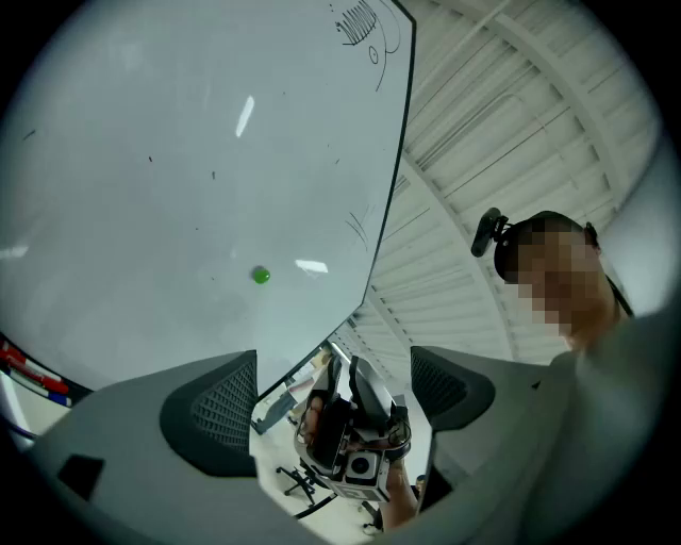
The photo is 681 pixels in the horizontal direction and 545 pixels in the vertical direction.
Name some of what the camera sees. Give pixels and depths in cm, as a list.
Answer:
- green magnet (262, 276): 27.6 cm

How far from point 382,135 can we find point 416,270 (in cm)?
193.7

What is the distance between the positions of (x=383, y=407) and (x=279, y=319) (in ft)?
1.108

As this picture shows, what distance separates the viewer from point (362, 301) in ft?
3.104

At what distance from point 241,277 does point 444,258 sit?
193.8 centimetres

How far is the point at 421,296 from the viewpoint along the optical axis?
7.010 feet

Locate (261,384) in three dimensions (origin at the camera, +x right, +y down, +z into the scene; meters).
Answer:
(-0.316, 0.453, 0.526)

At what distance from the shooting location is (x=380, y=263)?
2.410 m

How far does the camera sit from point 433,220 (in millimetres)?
1513

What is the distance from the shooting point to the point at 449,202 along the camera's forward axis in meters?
1.316

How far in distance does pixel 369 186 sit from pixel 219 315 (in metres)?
0.446

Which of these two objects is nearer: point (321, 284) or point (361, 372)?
point (361, 372)

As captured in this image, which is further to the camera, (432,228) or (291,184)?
(432,228)

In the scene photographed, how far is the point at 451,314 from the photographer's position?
191.0 centimetres

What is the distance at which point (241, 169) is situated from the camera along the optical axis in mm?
162

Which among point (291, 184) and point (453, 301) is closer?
point (291, 184)

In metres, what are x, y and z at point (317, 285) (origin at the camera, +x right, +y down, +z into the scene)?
(-0.065, 0.040, 0.456)

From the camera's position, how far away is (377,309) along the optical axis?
2784 mm
